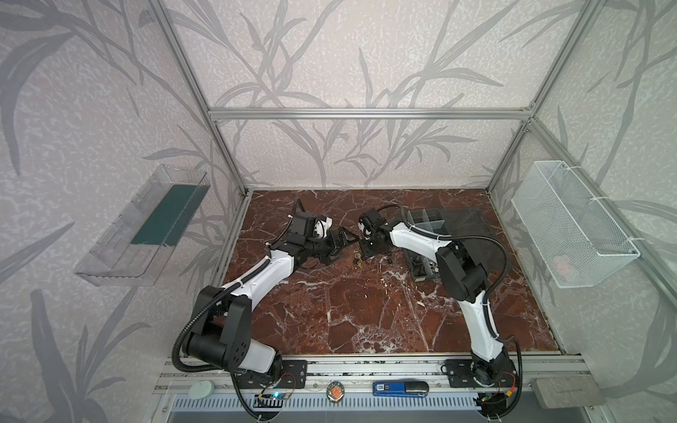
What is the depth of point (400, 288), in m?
0.93
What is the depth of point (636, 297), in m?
0.64
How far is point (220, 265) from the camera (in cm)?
102.9
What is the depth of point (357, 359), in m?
0.79
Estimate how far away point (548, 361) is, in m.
0.79
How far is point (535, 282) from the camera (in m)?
0.98
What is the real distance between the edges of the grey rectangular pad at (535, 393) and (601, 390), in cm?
17.6
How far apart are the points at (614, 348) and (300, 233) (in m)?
0.89
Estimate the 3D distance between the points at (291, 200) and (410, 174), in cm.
57.7
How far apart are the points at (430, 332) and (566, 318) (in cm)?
44.7
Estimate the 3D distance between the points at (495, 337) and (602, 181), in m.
0.53
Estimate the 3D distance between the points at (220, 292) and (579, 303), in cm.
99.1
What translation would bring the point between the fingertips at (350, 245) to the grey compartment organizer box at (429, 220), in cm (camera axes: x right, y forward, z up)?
31.5, 20.3, 7.8
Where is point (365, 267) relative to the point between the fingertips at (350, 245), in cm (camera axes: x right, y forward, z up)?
5.5, 13.3, -10.0
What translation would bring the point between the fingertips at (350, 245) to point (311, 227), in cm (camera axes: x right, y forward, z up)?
-10.6, -13.3, 6.7
